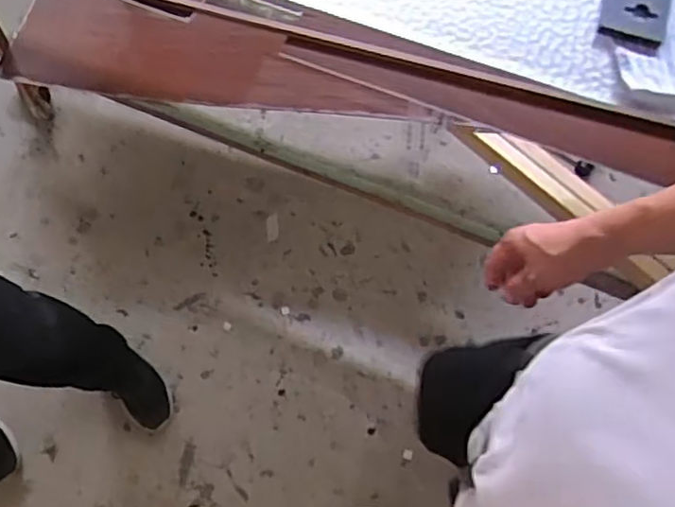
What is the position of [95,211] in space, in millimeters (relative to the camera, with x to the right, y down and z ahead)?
(-666, -115, 1671)

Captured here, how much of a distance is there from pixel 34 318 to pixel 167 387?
1.665 feet

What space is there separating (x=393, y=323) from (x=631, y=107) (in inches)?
32.90

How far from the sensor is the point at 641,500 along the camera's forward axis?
1.063ft

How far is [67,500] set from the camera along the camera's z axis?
4.602 ft

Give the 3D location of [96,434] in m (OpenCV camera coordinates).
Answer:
(-0.558, 0.418, 1.439)

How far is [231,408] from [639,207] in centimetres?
111.7

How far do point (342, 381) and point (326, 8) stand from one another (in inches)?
35.11

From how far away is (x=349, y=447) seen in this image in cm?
149.8

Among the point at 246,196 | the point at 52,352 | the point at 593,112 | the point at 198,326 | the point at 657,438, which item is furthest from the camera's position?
the point at 246,196

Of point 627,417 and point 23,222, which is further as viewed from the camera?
point 23,222

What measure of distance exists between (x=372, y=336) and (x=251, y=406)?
1.121ft

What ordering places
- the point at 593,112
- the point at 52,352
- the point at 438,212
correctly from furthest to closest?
the point at 438,212 > the point at 52,352 > the point at 593,112

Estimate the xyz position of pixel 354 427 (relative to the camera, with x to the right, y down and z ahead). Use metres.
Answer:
(0.034, 0.399, 1.517)

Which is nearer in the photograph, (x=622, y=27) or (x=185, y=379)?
(x=622, y=27)

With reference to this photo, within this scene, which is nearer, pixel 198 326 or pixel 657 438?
pixel 657 438

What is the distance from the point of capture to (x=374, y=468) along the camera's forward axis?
148.7 cm

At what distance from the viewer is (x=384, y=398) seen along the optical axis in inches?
61.23

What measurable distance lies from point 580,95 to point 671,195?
38.7cm

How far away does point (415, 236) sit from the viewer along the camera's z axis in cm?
170.6

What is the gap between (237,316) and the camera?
1.610 meters

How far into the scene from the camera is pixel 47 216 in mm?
1647

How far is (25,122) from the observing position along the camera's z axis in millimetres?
1778
